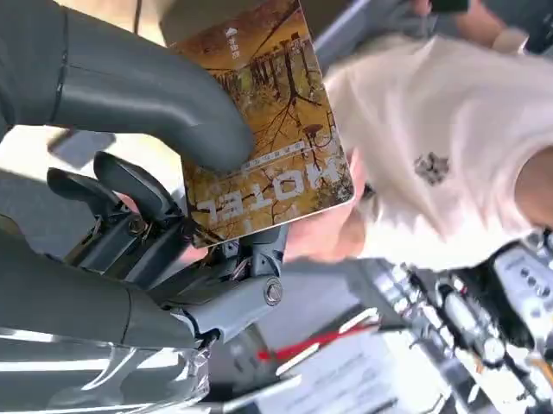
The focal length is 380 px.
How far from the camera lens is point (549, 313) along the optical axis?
177.8 cm

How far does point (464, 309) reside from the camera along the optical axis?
1811 millimetres

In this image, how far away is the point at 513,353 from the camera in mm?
1841

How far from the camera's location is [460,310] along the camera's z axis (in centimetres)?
181.8

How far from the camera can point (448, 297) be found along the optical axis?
1849 millimetres

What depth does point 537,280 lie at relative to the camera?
71.78 inches

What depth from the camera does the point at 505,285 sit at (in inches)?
72.06

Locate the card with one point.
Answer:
(269, 121)

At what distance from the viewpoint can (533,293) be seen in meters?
1.807
